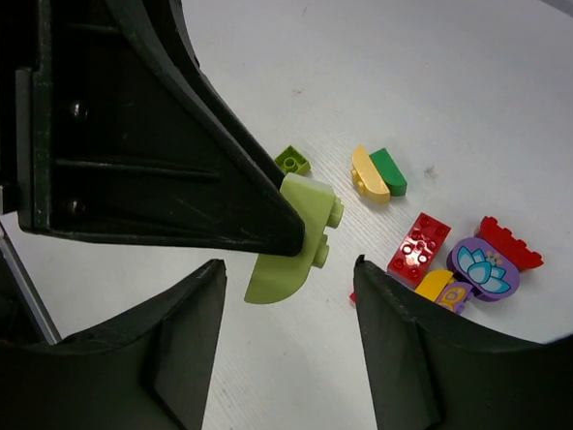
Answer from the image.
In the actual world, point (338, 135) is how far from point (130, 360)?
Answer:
Estimated: 412 mm.
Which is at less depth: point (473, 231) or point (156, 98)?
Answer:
Point (156, 98) is closer to the camera.
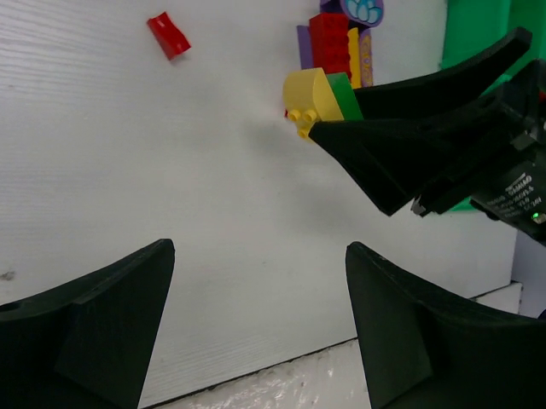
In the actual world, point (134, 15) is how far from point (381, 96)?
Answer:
Estimated: 195 mm.
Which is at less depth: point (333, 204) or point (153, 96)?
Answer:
Point (153, 96) is closer to the camera.
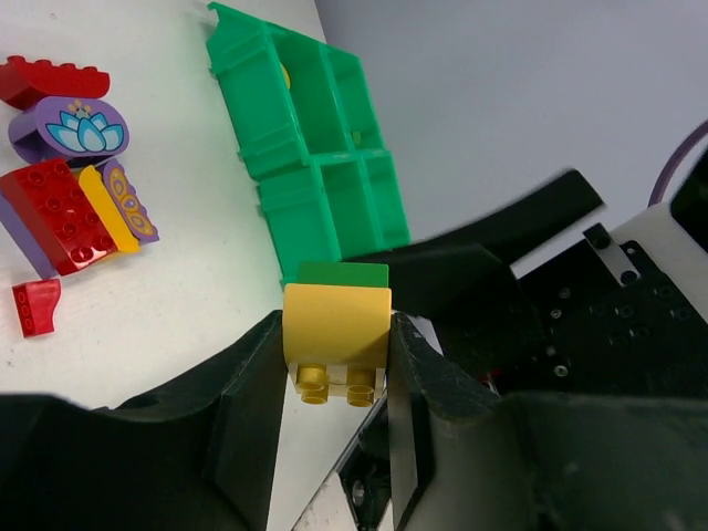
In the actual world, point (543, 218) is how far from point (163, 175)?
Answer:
Estimated: 308 mm.
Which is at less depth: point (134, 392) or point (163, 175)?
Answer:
Point (134, 392) is closer to the camera.
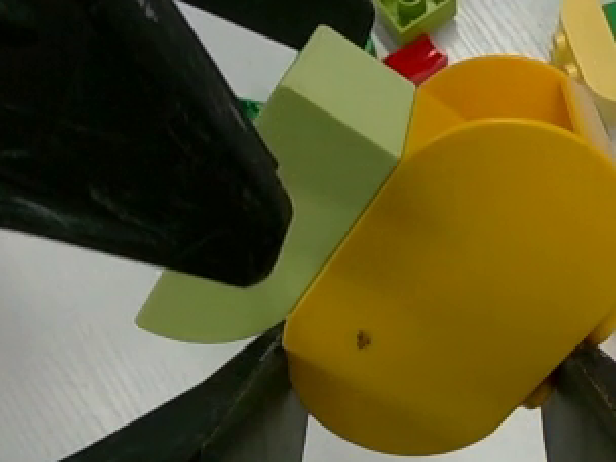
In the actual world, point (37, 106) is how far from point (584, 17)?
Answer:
Estimated: 306 mm.
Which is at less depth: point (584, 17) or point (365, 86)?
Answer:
Point (365, 86) is closer to the camera.
